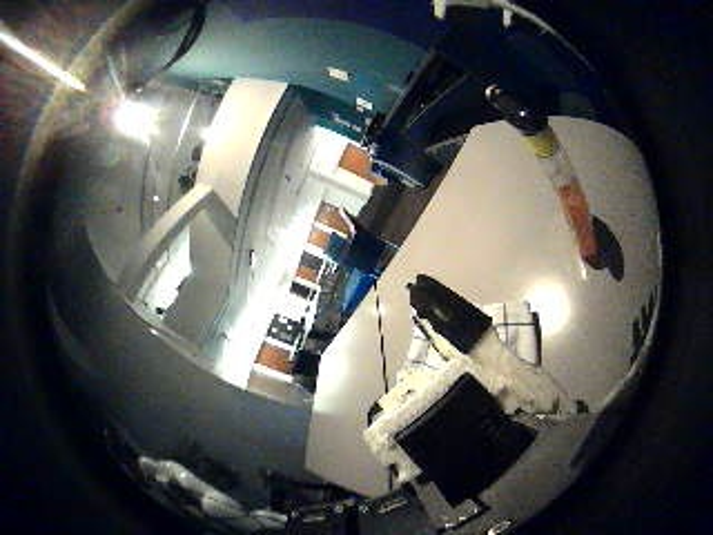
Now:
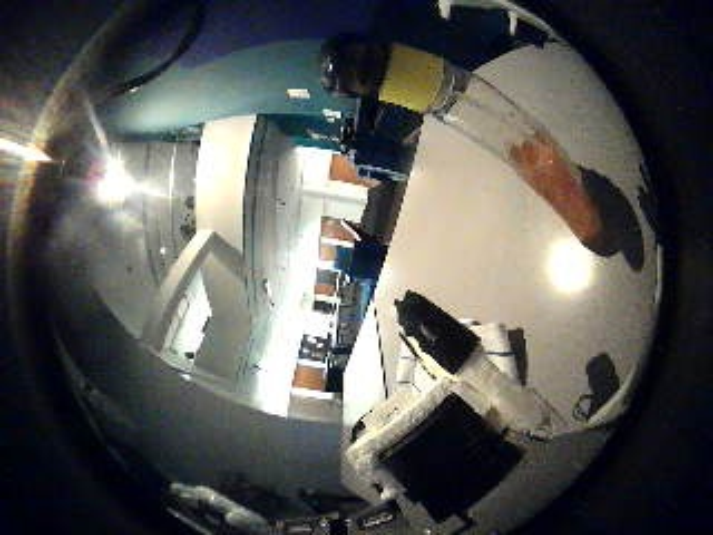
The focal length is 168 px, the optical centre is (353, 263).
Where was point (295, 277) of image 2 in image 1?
[280, 255]
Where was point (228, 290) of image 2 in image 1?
[212, 252]
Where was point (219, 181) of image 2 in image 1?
[231, 140]
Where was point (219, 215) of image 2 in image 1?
[223, 174]
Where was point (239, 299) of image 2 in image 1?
[222, 264]
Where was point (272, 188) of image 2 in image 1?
[282, 161]
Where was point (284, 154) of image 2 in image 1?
[302, 131]
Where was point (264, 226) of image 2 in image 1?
[264, 196]
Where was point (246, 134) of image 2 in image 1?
[271, 101]
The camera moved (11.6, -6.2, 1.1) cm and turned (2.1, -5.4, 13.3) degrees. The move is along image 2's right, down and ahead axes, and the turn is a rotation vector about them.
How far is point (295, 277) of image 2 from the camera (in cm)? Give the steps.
Match in image 1: (280, 255)
Lens distortion: small
With the camera's turn undone = (280, 255) rotated by (-2.1, 5.4, -13.3) degrees = (299, 276)
Parallax in x = 299 - 295 = 4 px, too small to triangulate
Estimated depth ~ 609.9 cm
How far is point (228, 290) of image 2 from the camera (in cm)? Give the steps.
Match in image 1: (212, 252)
Lens distortion: too large to triangulate
Estimated depth ~ 357.8 cm
